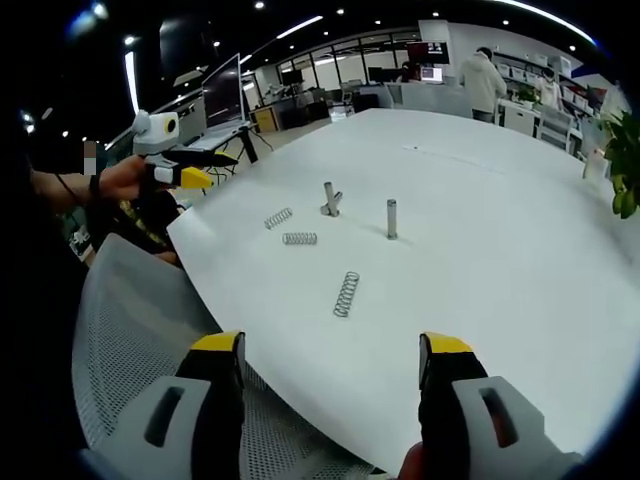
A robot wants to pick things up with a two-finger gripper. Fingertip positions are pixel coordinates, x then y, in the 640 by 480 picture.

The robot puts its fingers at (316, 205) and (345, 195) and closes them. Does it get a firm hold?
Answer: Yes

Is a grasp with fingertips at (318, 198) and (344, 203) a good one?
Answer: Yes

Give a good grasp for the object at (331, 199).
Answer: [[315, 200], [348, 200]]

